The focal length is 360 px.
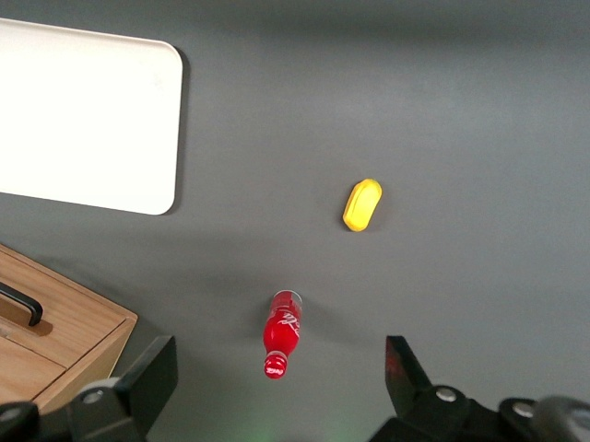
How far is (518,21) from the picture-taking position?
0.511m

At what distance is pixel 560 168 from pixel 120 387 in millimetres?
659

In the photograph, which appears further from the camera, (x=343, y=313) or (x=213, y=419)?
(x=213, y=419)

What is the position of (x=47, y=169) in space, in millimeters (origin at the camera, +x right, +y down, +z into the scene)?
(-412, -84, 575)

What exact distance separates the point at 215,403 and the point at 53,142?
0.536 meters

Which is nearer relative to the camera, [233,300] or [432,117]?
[432,117]

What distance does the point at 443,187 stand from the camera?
0.565 meters

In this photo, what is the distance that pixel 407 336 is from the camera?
0.622m

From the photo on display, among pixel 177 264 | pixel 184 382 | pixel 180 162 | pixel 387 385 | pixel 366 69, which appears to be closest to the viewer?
pixel 387 385

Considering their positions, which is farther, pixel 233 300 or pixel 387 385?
pixel 233 300

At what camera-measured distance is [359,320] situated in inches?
24.36

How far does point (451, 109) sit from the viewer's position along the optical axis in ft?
1.768

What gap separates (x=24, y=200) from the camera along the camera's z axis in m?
0.591

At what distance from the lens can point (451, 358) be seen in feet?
2.064

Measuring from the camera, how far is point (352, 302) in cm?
61.2

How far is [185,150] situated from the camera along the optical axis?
1.850ft

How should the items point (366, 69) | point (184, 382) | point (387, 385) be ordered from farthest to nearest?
point (184, 382)
point (366, 69)
point (387, 385)

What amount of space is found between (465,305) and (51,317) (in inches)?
25.96

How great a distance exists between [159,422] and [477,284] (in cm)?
63.9

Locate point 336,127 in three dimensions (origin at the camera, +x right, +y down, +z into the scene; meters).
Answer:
(0.058, -0.146, 0.550)

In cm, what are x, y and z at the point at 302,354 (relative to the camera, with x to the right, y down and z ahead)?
(0.6, 23.8, 63.6)

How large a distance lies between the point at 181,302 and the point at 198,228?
0.139 m

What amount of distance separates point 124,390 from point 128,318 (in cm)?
57.5
